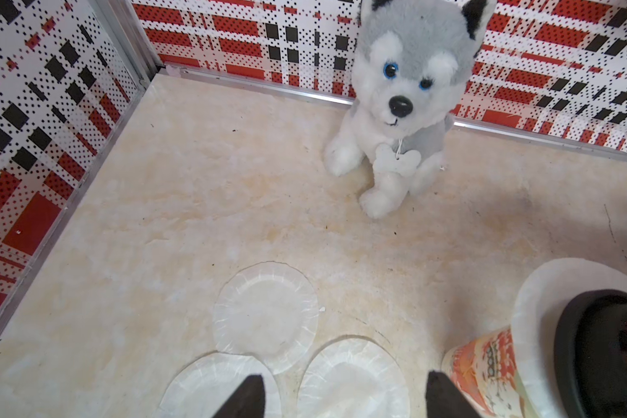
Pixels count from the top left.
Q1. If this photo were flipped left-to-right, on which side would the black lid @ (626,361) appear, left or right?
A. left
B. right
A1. A.

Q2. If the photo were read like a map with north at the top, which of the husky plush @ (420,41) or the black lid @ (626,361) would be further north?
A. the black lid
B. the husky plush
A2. B.

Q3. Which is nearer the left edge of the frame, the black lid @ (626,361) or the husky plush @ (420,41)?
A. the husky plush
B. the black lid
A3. A.

